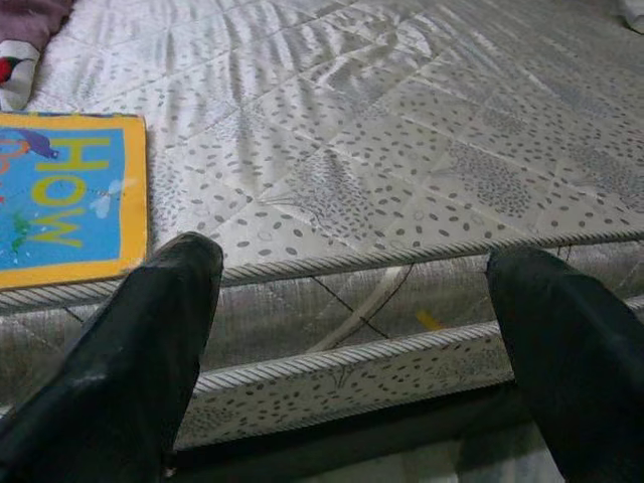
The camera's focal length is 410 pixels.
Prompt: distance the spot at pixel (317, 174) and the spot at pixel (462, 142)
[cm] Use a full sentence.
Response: The Euclidean distance from the spot at pixel (317, 174) to the spot at pixel (462, 142) measures 17.2 centimeters.

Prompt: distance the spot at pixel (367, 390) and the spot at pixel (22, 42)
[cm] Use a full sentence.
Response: The Euclidean distance from the spot at pixel (367, 390) to the spot at pixel (22, 42) measures 45.7 centimeters.

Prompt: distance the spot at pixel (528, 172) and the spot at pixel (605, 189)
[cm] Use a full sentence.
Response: The Euclidean distance from the spot at pixel (528, 172) to the spot at pixel (605, 189) measures 7.7 centimeters.

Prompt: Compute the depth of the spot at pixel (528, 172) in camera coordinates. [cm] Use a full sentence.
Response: In this image, the depth of the spot at pixel (528, 172) is roughly 40.1 centimeters.

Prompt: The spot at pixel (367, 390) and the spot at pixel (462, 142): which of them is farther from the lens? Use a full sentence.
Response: Of the pair the spot at pixel (367, 390) and the spot at pixel (462, 142), the one farther out is the spot at pixel (462, 142).

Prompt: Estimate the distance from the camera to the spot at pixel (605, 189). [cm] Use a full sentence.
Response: The depth at the spot at pixel (605, 189) is 40.1 centimeters.

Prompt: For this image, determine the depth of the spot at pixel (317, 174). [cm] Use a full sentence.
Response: Seen from the camera, the spot at pixel (317, 174) lies at a depth of 35.1 centimeters.

